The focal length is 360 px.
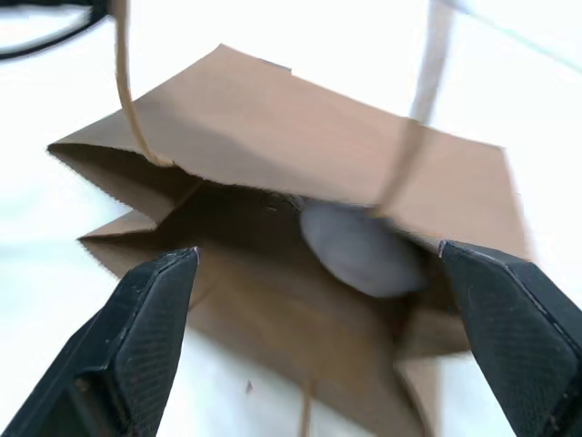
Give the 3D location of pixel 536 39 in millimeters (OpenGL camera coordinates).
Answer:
(354, 252, -502)

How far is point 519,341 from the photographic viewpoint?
0.068m

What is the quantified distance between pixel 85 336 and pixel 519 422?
8.2cm

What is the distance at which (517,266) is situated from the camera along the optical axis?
2.85 inches

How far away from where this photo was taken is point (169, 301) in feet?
0.259

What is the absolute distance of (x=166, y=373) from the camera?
0.077 m

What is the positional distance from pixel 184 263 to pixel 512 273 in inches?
2.87

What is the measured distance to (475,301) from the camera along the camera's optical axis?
84 mm

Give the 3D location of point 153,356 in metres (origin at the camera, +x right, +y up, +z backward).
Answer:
(-0.026, -0.027, -0.069)

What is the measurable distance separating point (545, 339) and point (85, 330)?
0.260 feet

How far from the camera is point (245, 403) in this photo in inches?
7.06

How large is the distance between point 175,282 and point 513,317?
7.1 cm

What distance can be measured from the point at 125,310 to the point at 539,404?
0.249 ft

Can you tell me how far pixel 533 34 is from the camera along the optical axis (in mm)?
506

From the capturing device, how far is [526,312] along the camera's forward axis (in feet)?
0.215

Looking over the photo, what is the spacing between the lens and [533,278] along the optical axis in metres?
0.069

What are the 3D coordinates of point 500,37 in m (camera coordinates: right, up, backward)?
(0.297, 0.250, -0.493)

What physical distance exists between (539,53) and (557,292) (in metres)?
0.561
